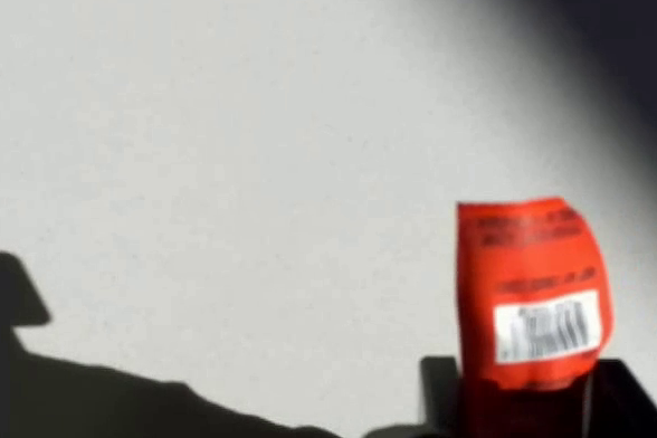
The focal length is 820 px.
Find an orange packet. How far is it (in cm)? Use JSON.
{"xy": [530, 256], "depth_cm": 14.5}
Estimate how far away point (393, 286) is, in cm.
25.9
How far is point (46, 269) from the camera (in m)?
0.25
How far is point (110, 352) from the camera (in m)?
0.25
